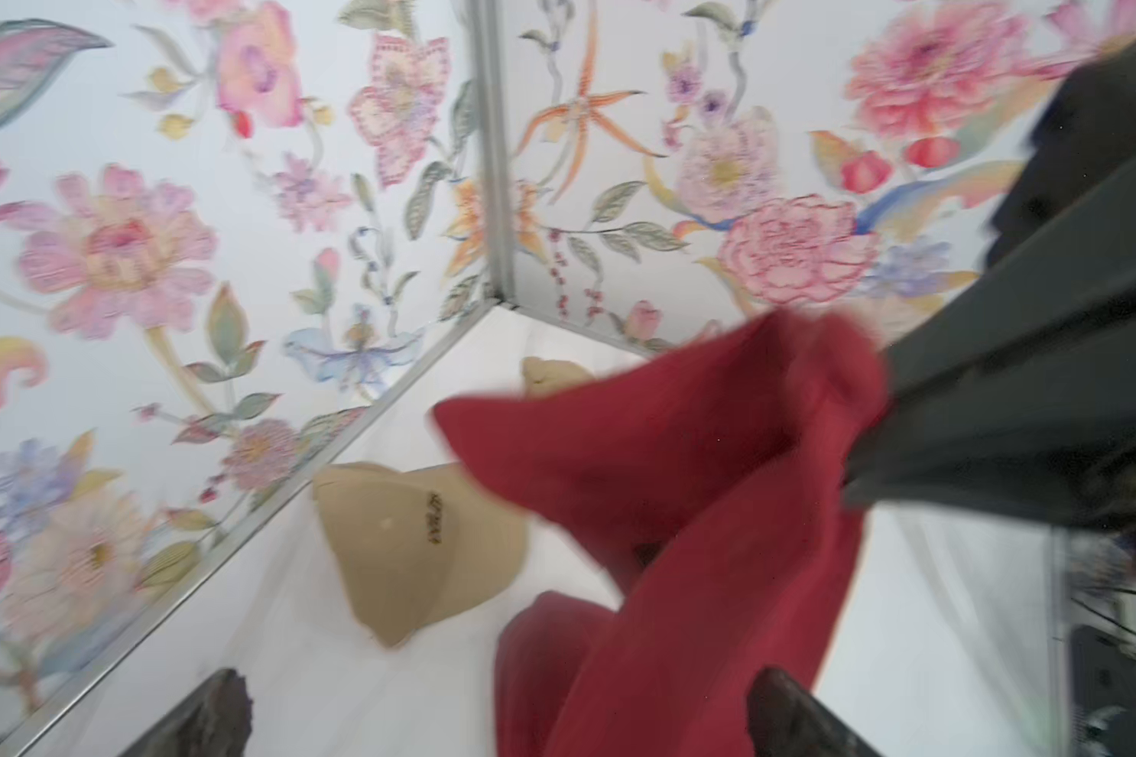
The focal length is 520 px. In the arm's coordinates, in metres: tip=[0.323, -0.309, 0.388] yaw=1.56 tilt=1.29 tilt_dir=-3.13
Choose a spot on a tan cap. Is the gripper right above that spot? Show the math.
Tan cap: at (408, 548)
Spot straight below the gripper: below the picture
Offset right in the picture ≈ -0.106 m
Offset up in the picture ≈ 0.229 m
Picture right, in the arm's axes = (cos(yaw), sin(yaw)) = (cos(1.56), sin(1.56)) = (0.011, 1.000)
Picture up, in the arm's axes = (-sin(yaw), cos(yaw)) = (-1.000, 0.011)
Move = offset right × picture right + offset up × picture up = -0.106 × (0.011, 1.000) + 0.229 × (-1.000, 0.011) = (-0.230, -0.103) m
Goal = tip + move = (0.323, -0.309) + (-0.230, -0.103) = (0.093, -0.412) m
Length of the move = √((-0.230)² + (-0.103)²) = 0.252 m
Lined up (within 0.02 m)? 0.252 ≥ 0.02, so no
